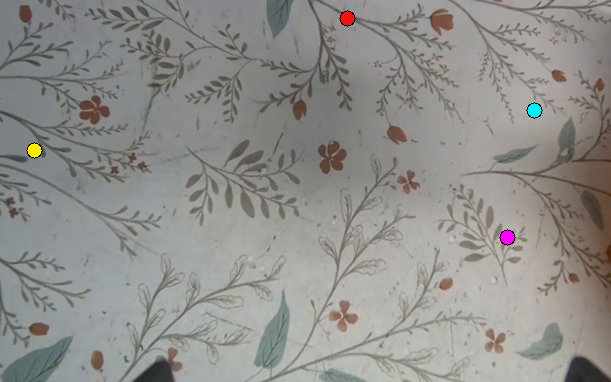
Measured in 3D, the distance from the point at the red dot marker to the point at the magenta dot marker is 15.1 centimetres.
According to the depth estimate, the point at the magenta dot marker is 21.0 centimetres from the camera.
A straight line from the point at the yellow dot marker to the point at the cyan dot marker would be 27.6 centimetres long.
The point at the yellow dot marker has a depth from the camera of 22.6 centimetres.
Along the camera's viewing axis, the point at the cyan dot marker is 21.6 centimetres out.
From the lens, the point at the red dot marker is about 22.7 centimetres away.
